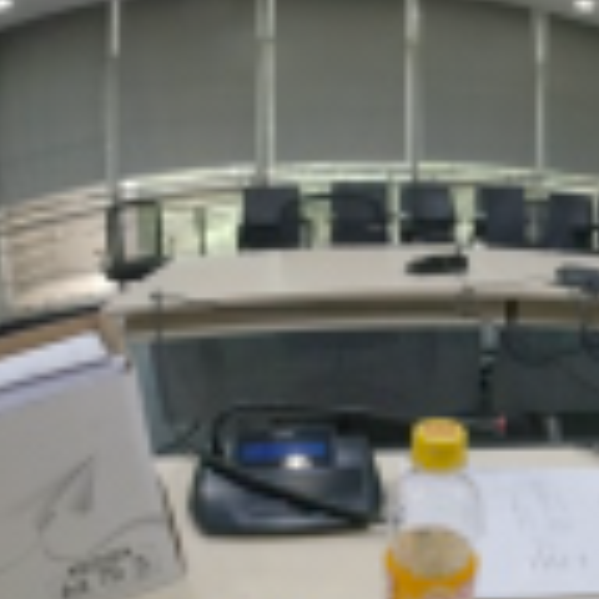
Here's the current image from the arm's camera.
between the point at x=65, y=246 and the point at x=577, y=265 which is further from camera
point at x=65, y=246
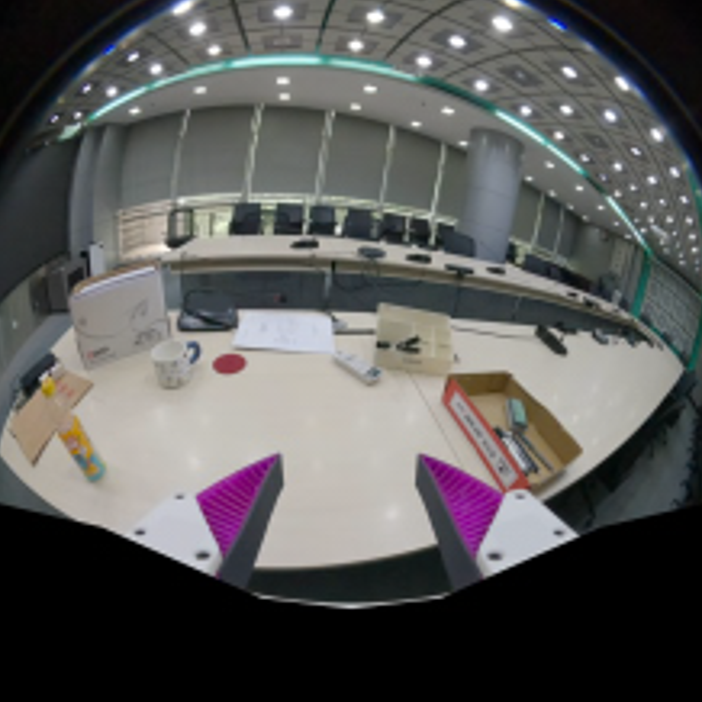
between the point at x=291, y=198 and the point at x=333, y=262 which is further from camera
point at x=291, y=198
